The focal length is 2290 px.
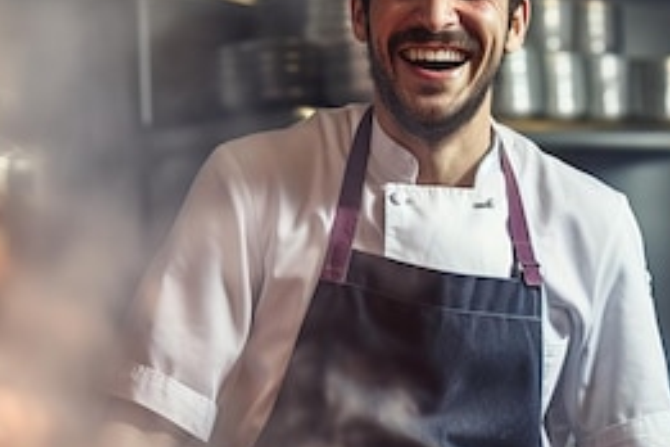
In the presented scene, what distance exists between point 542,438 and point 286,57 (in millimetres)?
1673

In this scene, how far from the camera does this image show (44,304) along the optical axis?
15.1 feet

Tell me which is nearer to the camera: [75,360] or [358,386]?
[358,386]

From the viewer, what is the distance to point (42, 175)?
4634 mm

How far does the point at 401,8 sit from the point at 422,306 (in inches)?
15.9

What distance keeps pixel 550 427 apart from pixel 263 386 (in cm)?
41

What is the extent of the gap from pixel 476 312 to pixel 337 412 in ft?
0.74

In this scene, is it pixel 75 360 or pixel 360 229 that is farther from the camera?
pixel 75 360

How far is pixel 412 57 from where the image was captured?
2825mm

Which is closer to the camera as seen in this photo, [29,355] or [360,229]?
[360,229]

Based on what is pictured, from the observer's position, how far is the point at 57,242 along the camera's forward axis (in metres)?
4.62

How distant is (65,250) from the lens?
15.2ft

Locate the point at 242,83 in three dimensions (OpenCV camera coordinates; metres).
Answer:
(-0.18, -0.28, 4.58)

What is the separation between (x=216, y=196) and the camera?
2920 mm

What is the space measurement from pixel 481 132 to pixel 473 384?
33cm

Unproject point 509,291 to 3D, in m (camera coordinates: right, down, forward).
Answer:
(0.23, 0.09, 2.97)

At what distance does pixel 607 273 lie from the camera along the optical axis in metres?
3.01

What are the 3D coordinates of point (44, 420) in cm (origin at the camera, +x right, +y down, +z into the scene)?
(-56, 38, 445)

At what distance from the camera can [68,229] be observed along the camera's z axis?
4.66 meters

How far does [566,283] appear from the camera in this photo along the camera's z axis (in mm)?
2998

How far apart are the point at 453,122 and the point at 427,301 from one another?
248mm
